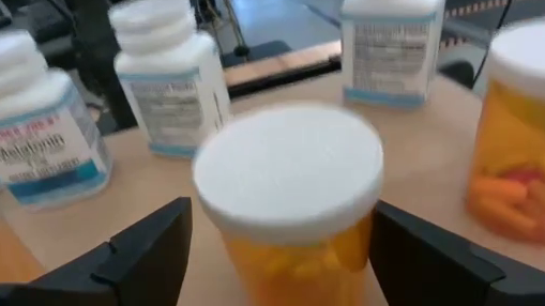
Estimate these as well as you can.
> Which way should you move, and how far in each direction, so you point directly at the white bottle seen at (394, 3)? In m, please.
0.067 metres right, 0.064 metres up.
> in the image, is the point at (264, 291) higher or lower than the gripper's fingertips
Lower.
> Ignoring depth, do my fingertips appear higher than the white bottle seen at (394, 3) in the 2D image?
No.
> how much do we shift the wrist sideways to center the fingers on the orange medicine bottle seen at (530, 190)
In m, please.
0.089 metres right.
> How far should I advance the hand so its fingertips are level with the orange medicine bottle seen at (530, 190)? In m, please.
0.012 metres.
